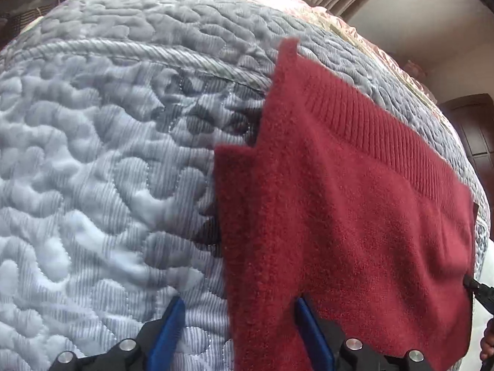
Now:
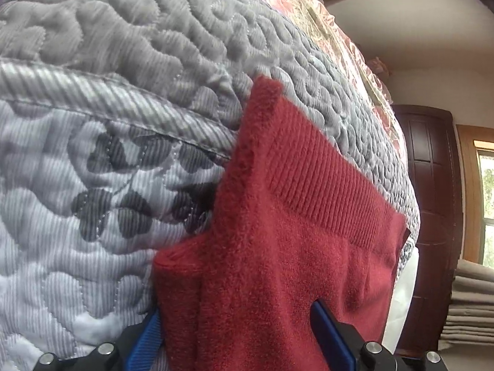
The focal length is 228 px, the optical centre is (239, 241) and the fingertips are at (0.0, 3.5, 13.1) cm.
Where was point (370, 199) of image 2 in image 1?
[421, 149]
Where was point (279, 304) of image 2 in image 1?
[342, 215]
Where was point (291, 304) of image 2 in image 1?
[360, 223]
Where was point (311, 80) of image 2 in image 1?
[331, 54]
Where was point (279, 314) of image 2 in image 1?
[343, 226]
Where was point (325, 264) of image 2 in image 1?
[388, 190]
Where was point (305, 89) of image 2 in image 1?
[328, 59]
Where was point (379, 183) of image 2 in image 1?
[430, 145]
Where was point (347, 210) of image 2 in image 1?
[399, 151]
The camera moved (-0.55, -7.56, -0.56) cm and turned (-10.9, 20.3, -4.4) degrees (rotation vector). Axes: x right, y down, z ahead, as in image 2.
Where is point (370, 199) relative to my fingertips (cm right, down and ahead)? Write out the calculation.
Match in image 1: (421, 149)
Lens distortion: too large to triangulate
Depth ≈ 21.2 cm
Right of the camera ≈ 14.0 cm
Down from the camera ≈ -4.5 cm
Offset = (right, down, depth) − fingertips = (14.0, -4.5, 21.2) − (0.0, 3.5, 13.1) = (14.0, -8.0, 8.1) cm
Between the fingers? no
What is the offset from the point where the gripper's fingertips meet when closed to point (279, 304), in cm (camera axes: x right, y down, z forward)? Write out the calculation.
Match in image 1: (342, 215)
Lens distortion: small
With the camera's turn undone = (342, 215) rotated by (10.9, -20.3, 4.4) degrees = (260, 178)
Disparity in y = 178 − 304 = -126 px
Pixels from centre = 178 − 241 = -63 px
Depth = (focal length × move down − pixels from centre × move ahead) / disparity = (228 × (-7.56) − (-63) × (-0.56)) / (-126) = (-1723.68 − 35.28) / (-126) = -1758.96 / (-126) = 14.0 cm
Right of the camera ≈ 2.6 cm
Down from the camera ≈ 4.0 cm
Offset = (right, down, depth) − fingertips = (2.6, 4.0, 14.0) − (0.0, 3.5, 13.1) = (2.6, 0.5, 0.9) cm
Between the fingers? maybe
